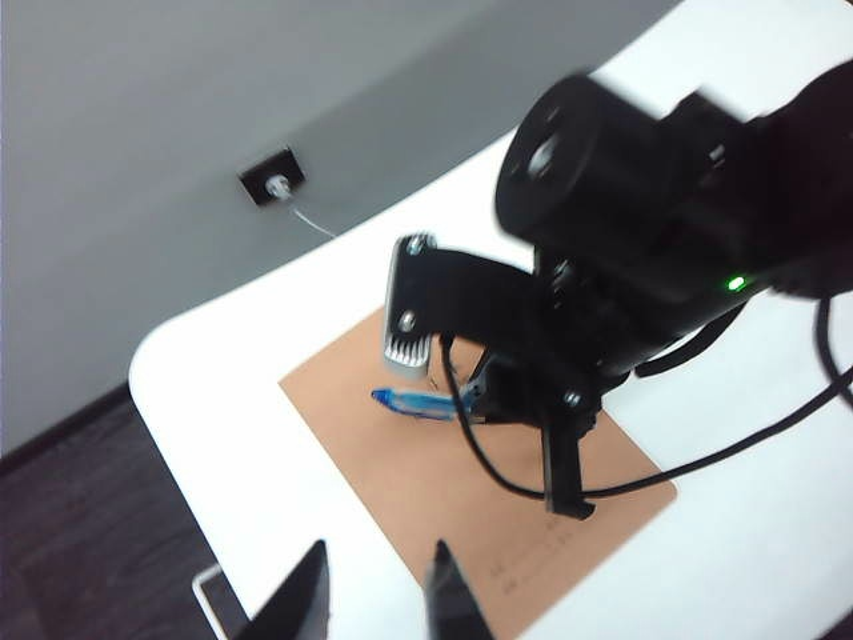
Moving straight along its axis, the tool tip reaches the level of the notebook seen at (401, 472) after 27.0cm.
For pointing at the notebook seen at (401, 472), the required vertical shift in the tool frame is down.
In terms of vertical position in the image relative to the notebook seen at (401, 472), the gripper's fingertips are further down.
